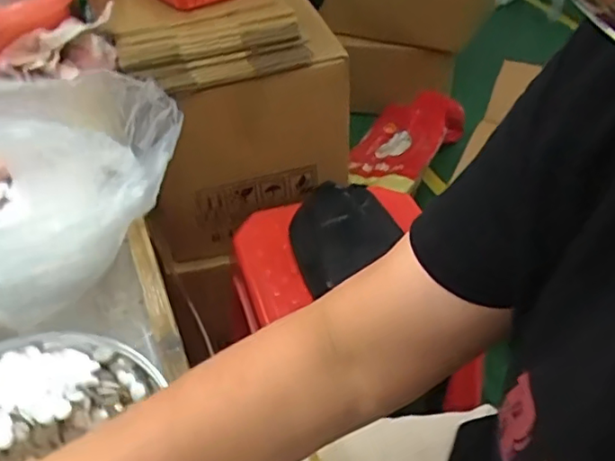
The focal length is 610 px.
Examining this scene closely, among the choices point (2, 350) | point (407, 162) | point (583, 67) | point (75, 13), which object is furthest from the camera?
point (407, 162)

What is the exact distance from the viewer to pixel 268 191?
997mm

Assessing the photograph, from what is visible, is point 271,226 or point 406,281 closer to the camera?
point 406,281

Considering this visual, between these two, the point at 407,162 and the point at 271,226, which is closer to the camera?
the point at 271,226

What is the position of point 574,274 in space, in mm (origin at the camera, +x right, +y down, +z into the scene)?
(114, 19, 264)

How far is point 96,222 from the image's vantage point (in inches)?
21.03

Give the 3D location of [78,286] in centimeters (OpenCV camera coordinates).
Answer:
(-20.4, 5.0, 54.8)

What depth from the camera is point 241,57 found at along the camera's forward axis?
0.827m

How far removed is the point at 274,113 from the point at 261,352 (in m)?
0.579

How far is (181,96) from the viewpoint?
2.653ft

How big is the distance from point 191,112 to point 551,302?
24.99 inches

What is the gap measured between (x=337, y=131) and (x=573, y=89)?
728 mm

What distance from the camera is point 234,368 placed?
1.178 ft

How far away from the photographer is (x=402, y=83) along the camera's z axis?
1.804 meters

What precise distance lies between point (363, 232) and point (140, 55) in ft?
1.197

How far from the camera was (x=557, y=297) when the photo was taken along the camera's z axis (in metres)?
0.275

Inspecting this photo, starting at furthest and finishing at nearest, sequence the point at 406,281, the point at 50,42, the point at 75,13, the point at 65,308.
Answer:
1. the point at 75,13
2. the point at 50,42
3. the point at 65,308
4. the point at 406,281

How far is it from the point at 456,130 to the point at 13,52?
120.7 cm

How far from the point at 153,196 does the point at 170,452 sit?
0.309m

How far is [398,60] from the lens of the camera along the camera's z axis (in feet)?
5.802

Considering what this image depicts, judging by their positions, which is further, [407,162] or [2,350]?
[407,162]

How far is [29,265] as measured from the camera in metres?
0.498

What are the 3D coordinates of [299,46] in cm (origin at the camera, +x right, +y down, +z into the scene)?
(-1.1, -25.7, 85.8)
